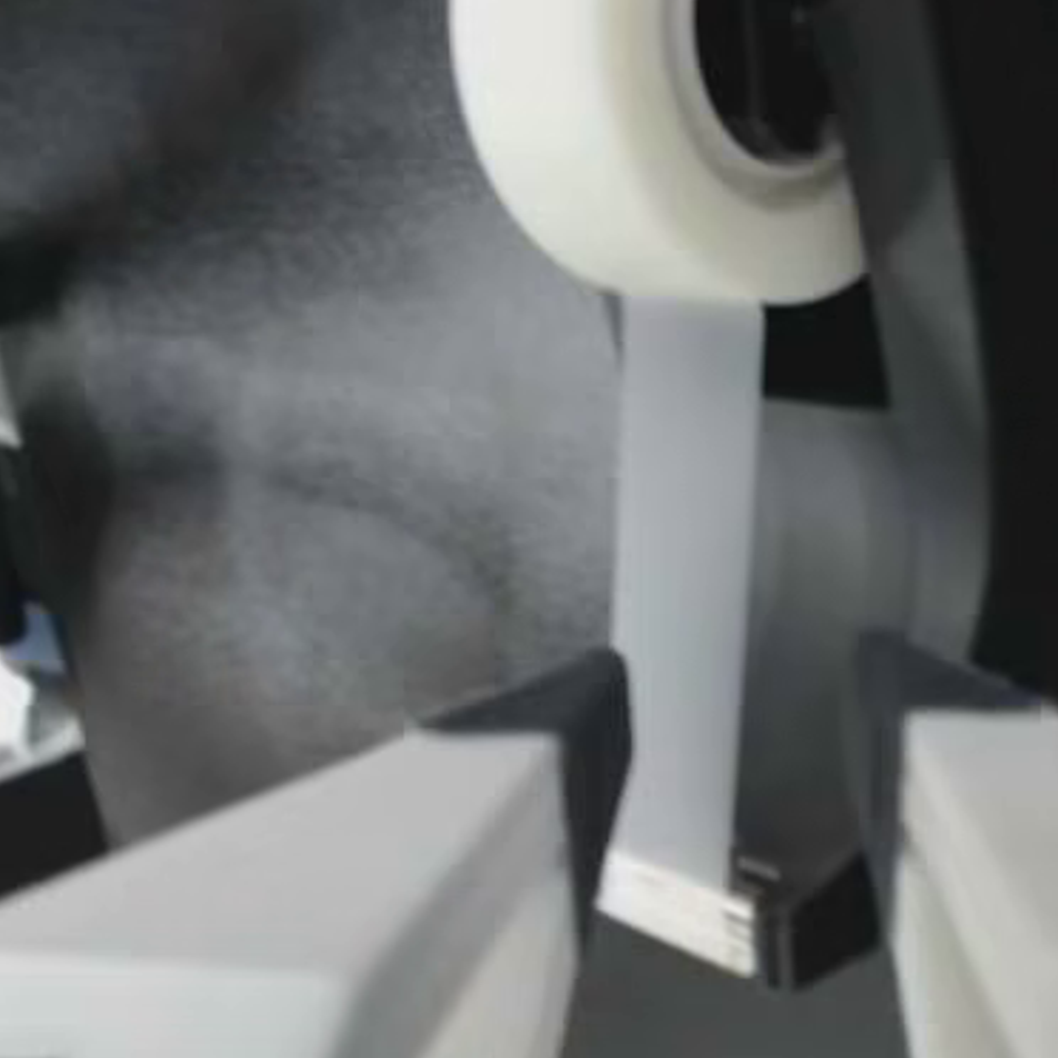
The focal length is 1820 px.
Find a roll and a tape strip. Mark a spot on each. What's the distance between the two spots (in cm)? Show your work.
Roll: pixel (664, 123), depth ≈ 15.6 cm
Tape strip: pixel (684, 519), depth ≈ 17.8 cm
Offset in the image plane ≈ 3.2 cm
Depth offset = 17.8 − 15.6 = 2.2 cm
Straight-line distance = √(offset in the image plane² + depth offset²) = √(3.2² + 2.2²) = 3.9 cm
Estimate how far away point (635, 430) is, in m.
0.180
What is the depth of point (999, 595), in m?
0.179
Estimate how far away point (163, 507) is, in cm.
38.2
